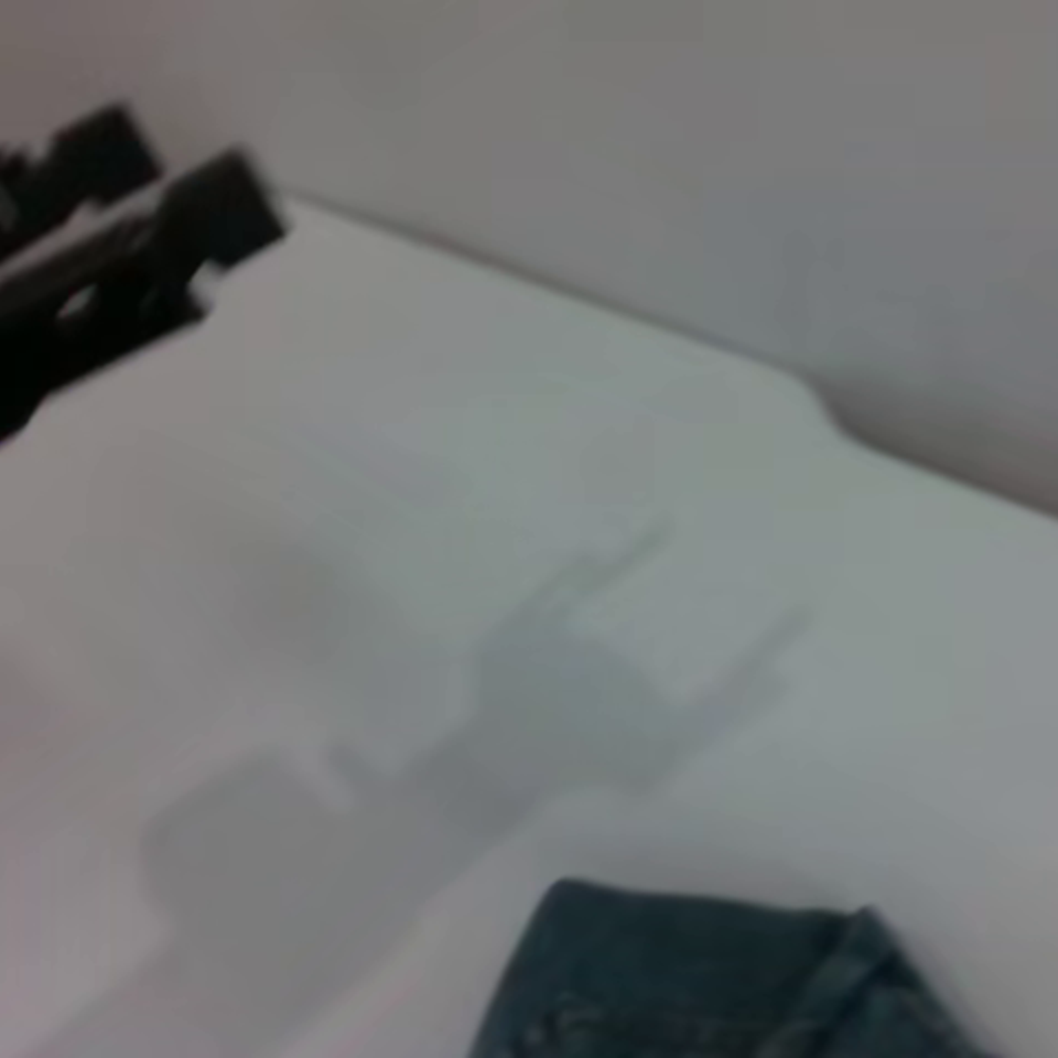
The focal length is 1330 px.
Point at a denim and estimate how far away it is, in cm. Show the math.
Location: (618, 975)
Edge pixels: (505, 969), (913, 969)
Apparent size = 913 - 505 = 408 px
Physical size ~ 10.7 cm
Depth = focal length * physical size / apparent size = 1330 * 10.7 / 408 = 34.9 cm
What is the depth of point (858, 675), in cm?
42.3
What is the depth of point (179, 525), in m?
0.536
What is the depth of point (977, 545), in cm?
45.5
